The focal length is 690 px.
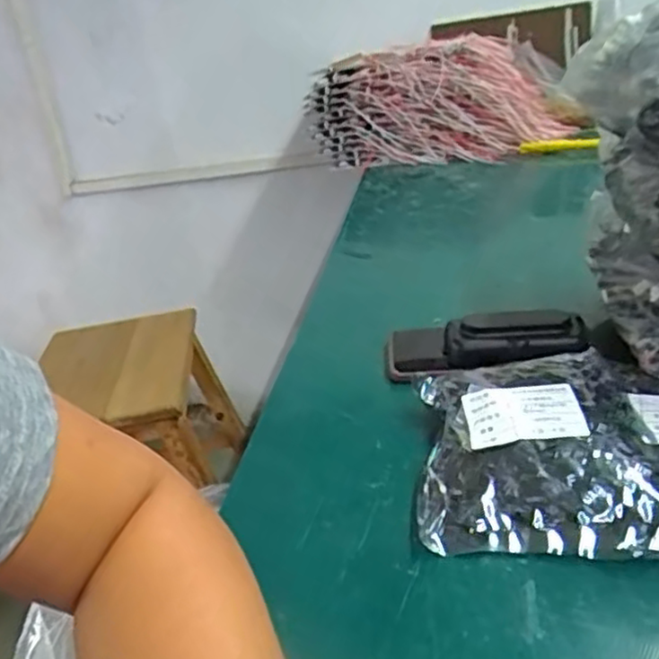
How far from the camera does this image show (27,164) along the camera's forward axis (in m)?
1.60

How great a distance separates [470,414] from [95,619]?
257mm

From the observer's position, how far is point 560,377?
45.9 cm

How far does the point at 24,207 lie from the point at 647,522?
63.26 inches

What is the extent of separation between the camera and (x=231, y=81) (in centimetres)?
132.1

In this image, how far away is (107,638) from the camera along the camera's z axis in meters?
0.27

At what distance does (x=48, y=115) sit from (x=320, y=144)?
693 millimetres

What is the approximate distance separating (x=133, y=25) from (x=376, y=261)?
0.76m

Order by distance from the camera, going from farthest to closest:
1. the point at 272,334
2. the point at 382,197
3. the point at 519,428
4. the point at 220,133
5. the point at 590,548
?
the point at 272,334
the point at 220,133
the point at 382,197
the point at 519,428
the point at 590,548

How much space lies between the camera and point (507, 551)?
37.5 centimetres

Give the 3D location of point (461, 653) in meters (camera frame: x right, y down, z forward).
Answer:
(0.061, 0.149, 0.320)

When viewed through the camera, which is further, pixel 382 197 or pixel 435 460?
pixel 382 197

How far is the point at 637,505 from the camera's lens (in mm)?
373

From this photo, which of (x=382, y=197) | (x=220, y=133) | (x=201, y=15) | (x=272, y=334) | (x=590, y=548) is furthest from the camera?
(x=272, y=334)

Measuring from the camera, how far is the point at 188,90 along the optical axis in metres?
1.40

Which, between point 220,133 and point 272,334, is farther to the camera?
point 272,334

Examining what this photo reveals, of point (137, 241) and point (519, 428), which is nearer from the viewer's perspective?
point (519, 428)

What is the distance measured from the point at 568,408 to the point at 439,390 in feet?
0.30

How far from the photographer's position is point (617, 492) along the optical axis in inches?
14.96

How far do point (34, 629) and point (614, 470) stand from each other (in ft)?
1.29

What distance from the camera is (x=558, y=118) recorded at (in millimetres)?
1152

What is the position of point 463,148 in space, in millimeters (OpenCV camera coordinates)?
(221, -297, 1142)

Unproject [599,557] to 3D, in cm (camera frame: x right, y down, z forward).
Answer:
(14.1, 11.9, 36.3)
